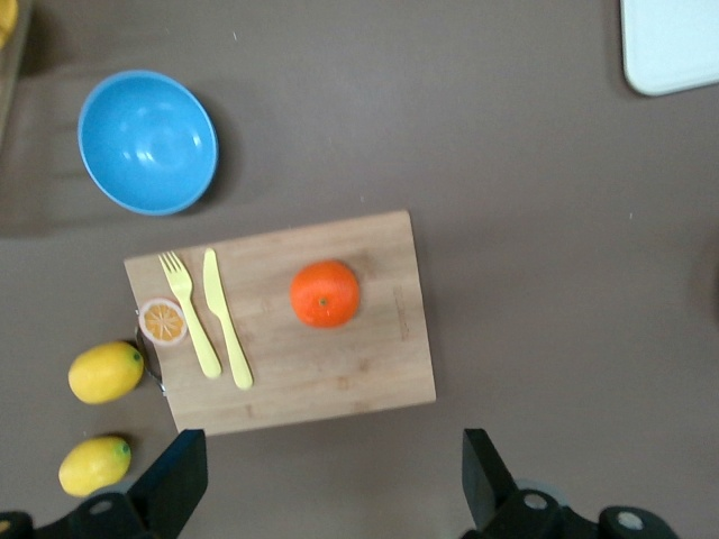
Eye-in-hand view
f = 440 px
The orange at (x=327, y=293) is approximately 76 millimeters in width.
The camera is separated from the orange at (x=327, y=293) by 456 millimeters.
